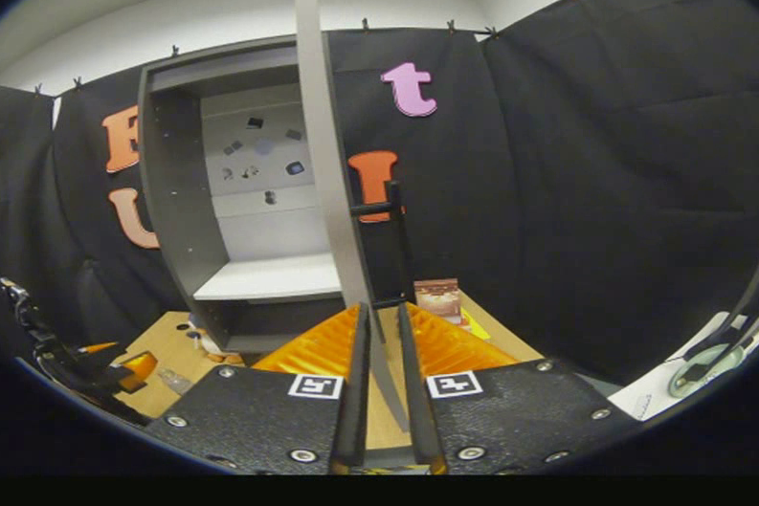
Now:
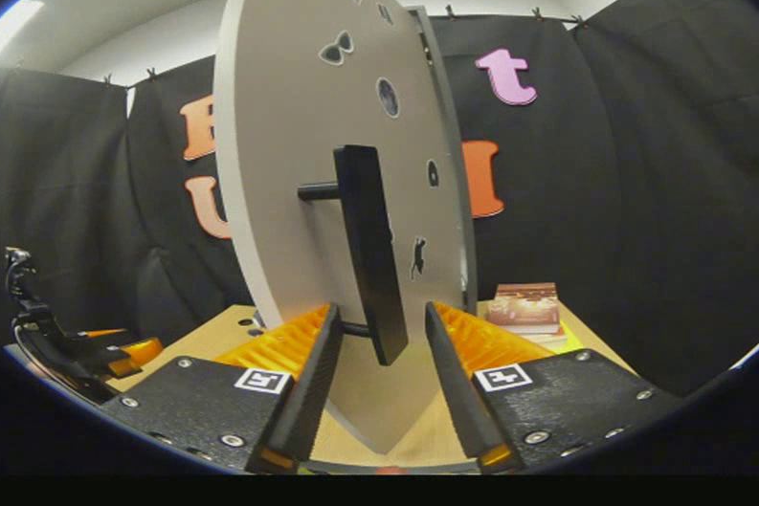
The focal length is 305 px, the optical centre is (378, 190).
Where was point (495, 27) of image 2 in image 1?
[407, 40]
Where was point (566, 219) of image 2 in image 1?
[464, 220]
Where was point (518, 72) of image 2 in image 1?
[421, 85]
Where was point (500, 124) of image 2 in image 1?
[399, 135]
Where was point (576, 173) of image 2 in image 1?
[473, 178]
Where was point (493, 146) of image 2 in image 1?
[393, 156]
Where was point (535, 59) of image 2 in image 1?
[440, 72]
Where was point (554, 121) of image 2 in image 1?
[453, 132]
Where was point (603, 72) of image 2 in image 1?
[506, 84]
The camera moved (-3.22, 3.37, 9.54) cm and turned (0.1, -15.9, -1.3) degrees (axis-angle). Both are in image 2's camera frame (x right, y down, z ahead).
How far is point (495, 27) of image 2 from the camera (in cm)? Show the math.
Match in image 1: (407, 40)
Lens distortion: too large to triangulate
Depth by eye ~ 109.4 cm
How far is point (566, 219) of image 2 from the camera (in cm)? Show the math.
Match in image 1: (464, 220)
Lens distortion: too large to triangulate
Depth by eye ~ 101.9 cm
